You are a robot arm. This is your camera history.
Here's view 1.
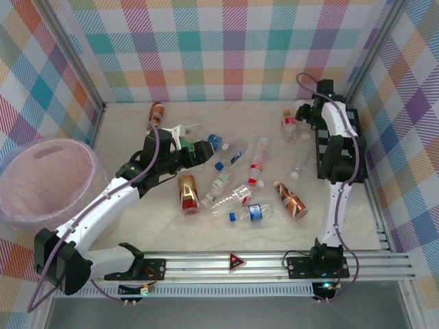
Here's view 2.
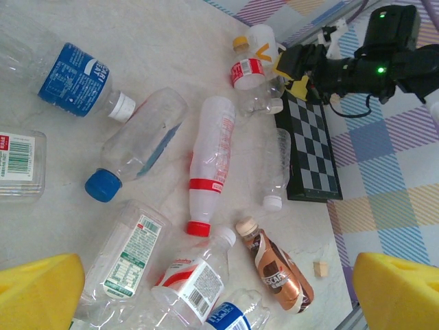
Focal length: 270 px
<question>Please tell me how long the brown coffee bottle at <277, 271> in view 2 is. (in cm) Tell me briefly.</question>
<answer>Maybe 16.6 centimeters.</answer>
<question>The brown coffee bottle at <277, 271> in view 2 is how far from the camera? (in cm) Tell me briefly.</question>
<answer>Approximately 40.8 centimeters.</answer>
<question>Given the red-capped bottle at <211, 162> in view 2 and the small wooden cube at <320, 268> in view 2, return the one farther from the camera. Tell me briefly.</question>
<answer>The small wooden cube, I'd say.</answer>
